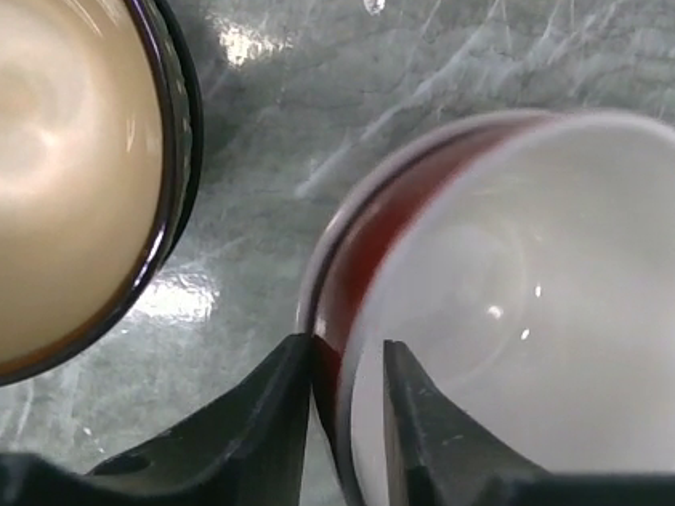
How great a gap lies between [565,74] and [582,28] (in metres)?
0.016

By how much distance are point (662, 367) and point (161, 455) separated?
151 millimetres

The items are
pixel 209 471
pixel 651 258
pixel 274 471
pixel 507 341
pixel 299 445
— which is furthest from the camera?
pixel 507 341

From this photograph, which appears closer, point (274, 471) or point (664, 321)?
point (274, 471)

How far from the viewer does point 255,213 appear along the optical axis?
21.6 centimetres

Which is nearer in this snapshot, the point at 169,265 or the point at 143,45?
the point at 143,45

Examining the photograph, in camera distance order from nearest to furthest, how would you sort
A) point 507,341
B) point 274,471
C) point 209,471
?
point 209,471, point 274,471, point 507,341

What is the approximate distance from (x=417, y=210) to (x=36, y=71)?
0.109 metres

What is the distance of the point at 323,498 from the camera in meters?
0.246

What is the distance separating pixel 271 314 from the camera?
0.225 m

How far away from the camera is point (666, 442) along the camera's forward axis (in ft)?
0.546

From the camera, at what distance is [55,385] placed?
0.225m

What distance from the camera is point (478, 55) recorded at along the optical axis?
8.22 inches

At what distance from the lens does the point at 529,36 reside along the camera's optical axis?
0.209m

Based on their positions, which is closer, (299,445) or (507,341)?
(299,445)

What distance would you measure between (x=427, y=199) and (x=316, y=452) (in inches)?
5.77

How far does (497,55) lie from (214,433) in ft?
0.549

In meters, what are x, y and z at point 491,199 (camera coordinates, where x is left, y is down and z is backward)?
(-0.046, -0.016, -0.185)

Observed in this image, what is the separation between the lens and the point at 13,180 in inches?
6.86

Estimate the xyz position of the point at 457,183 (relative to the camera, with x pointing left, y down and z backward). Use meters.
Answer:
(-0.024, -0.014, -0.124)

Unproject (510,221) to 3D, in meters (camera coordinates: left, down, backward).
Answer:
(-0.053, -0.010, -0.191)

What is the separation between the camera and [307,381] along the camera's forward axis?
14.5 cm

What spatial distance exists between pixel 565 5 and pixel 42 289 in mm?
181
